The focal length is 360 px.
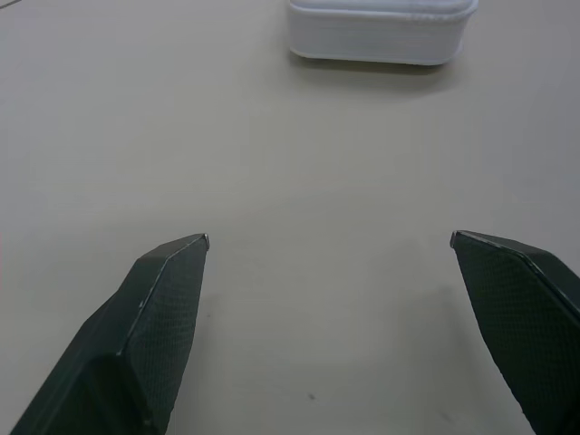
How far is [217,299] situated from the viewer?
10.7 cm

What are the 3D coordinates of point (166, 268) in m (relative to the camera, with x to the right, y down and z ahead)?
(-0.025, 0.010, 0.071)

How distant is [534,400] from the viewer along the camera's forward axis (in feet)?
0.221

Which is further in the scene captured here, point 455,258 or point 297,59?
point 297,59

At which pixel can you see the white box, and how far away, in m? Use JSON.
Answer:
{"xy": [381, 32], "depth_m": 0.151}

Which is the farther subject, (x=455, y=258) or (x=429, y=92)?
(x=429, y=92)

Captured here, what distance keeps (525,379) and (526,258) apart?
2.4cm

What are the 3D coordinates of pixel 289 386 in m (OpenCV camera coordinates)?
(0.000, 0.046, 0.097)

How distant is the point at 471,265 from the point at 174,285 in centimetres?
7.3

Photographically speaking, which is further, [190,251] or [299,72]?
[299,72]

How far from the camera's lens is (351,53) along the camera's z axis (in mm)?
162

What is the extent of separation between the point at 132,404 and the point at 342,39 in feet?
0.509

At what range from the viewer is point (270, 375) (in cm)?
9.8

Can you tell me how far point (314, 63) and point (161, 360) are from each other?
0.155 m

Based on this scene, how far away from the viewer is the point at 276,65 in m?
0.178

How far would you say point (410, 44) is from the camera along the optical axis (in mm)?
154

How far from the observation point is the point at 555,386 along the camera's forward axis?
0.062 meters

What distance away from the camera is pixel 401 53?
0.158 meters
